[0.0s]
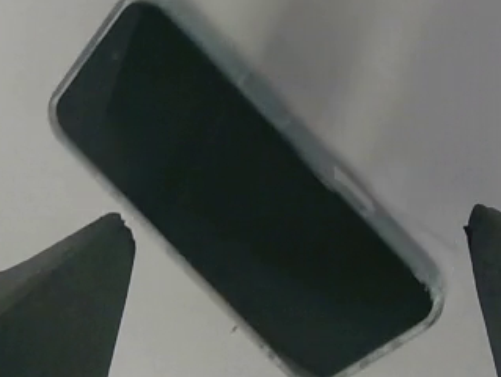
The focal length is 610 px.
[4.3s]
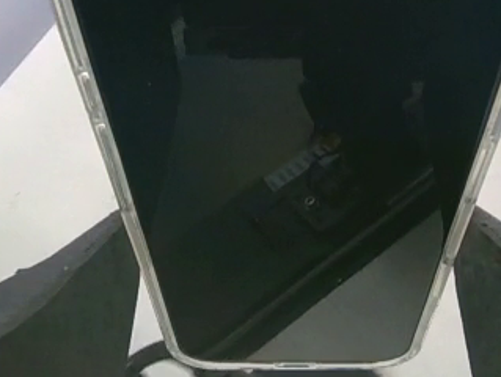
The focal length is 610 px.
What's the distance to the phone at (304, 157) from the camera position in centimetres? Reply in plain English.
Somewhere near 12.0 centimeters.
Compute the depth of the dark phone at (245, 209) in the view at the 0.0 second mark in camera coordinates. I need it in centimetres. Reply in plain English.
About 21.6 centimeters.
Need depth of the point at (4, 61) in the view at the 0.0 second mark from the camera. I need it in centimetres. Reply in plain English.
Depth: 24.9 centimeters.
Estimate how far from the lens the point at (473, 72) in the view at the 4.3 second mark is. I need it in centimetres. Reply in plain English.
Estimated at 10.4 centimeters.
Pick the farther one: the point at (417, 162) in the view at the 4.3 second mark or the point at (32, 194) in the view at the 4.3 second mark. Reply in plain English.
It would be the point at (32, 194) in the view at the 4.3 second mark.
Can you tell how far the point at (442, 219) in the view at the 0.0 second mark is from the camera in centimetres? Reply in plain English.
Roughly 19.7 centimeters.
